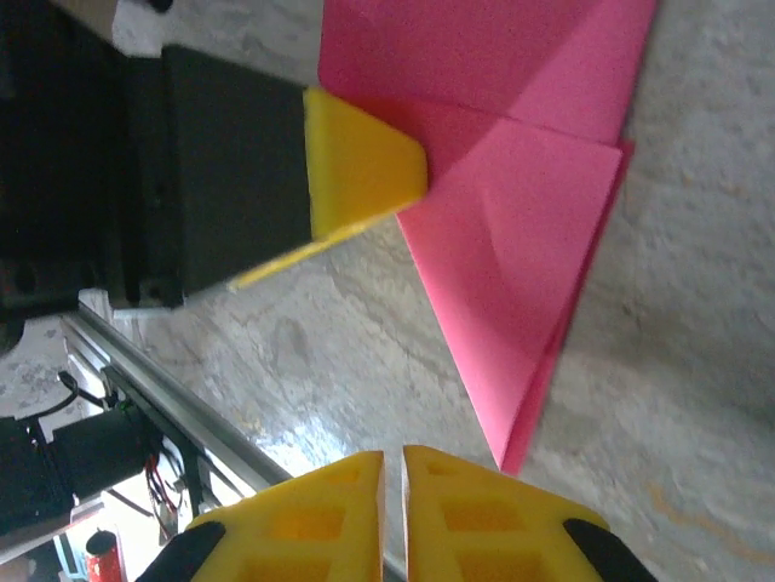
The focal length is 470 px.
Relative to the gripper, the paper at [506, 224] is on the right.
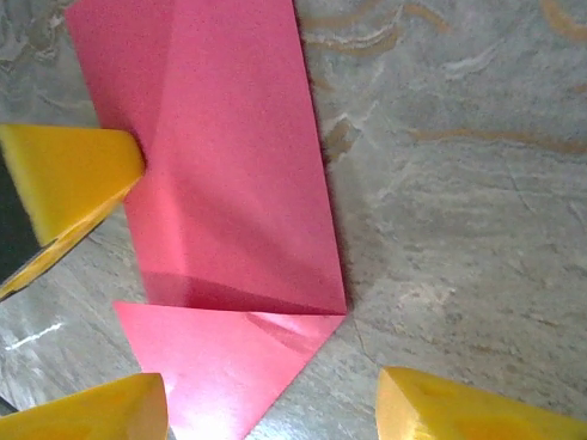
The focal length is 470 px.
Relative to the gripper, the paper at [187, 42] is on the left.
